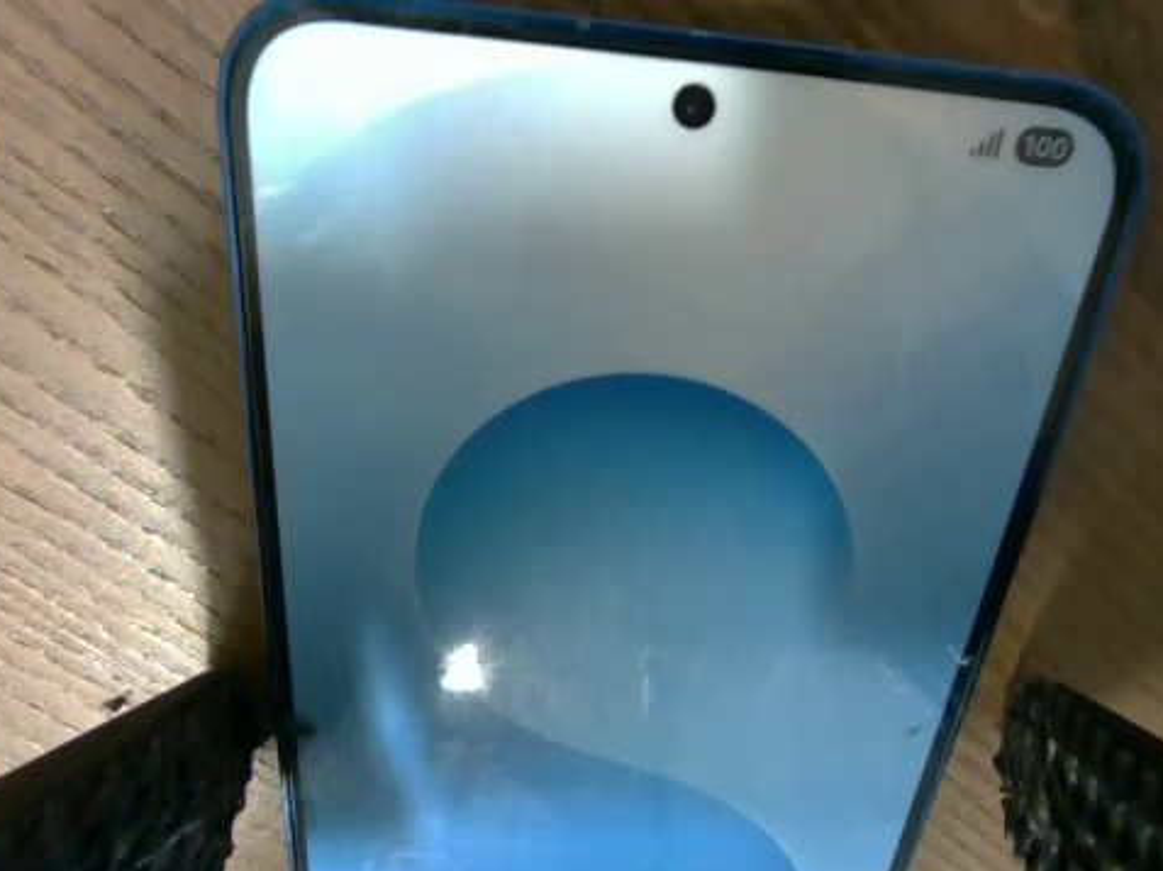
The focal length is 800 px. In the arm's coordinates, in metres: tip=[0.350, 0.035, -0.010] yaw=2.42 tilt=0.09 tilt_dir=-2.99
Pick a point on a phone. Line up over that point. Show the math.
Phone: pixel (674, 276)
Spot straight below the gripper: (627, 720)
Gap right in the picture ≈ 0.004 m
Gap up in the picture ≈ 0.053 m
Picture right, in the arm's axes = (cos(yaw), sin(yaw)) = (cos(2.42), sin(2.42)) = (-0.751, 0.661)
Picture up, in the arm's axes = (-sin(yaw), cos(yaw)) = (-0.661, -0.751)
Move = gap right × picture right + gap up × picture up = 0.004 × (-0.751, 0.661) + 0.053 × (-0.661, -0.751) = (-0.038, -0.037) m
Goal = tip + move = (0.350, 0.035) + (-0.038, -0.037) = (0.312, -0.002) m
Length of the move = √((-0.038)² + (-0.037)²) = 0.053 m
Lined up already (within 0.02 m)? 0.053 ≥ 0.02, so no
